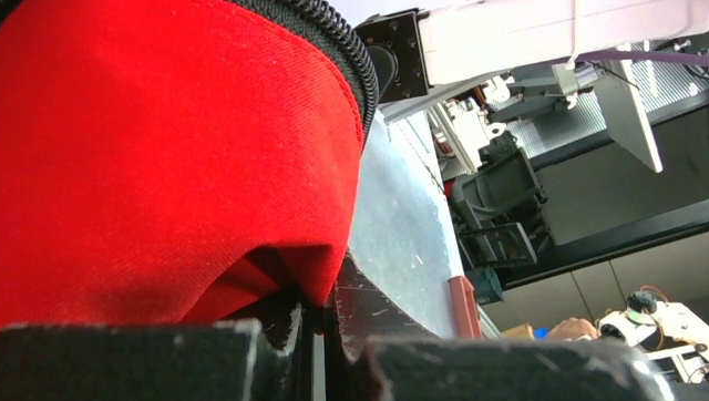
Can you tell me whether the spot at (47, 184) or the spot at (665, 278) is closer to the camera? Reply in plain English.
=> Looks like the spot at (47, 184).
Range to the spot at (505, 281)? Reply in plain English.
=> 465.0 cm or so.
Could you tell me how far apart the spot at (505, 281) and the spot at (47, 184) really are? Reply in plain English.
=> approx 487.0 cm
Figure out whether the spot at (182, 248) or the spot at (604, 206) is nearer the camera. Reply in plain English.
=> Pretty sure it's the spot at (182, 248).
